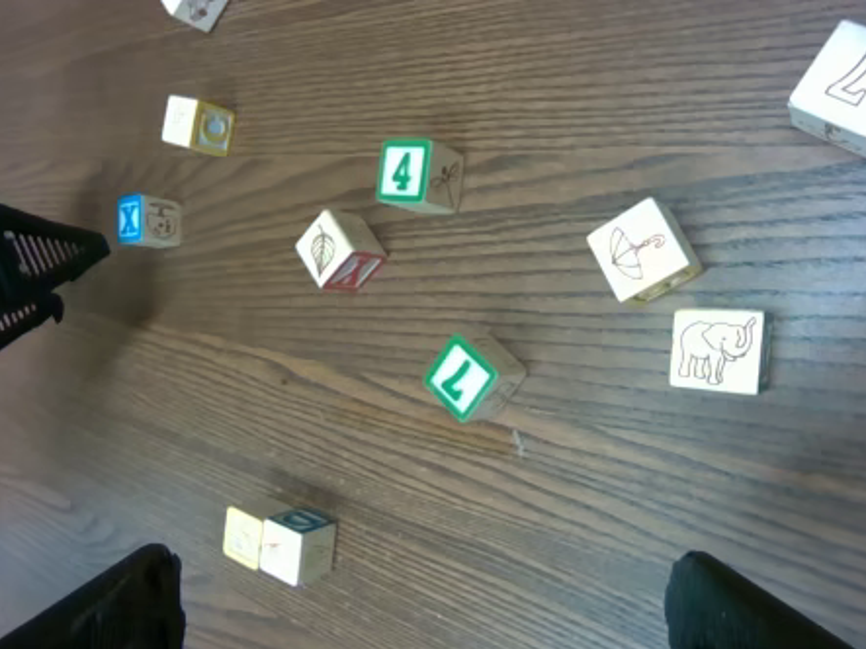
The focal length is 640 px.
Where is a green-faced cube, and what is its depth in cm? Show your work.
Position in the image: (421, 165)
Edge pixels: (380, 171), (462, 180)
Apparent size = sqrt((462 - 380)**2 + (180 - 171)**2) = 82 px
Real size ~ 4.0 cm
Distance from the camera = focal length * real size / apparent size = 640 * 4.0 / 82 = 31.2 cm
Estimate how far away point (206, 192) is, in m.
0.431
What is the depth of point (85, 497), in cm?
52.4
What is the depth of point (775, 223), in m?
0.242
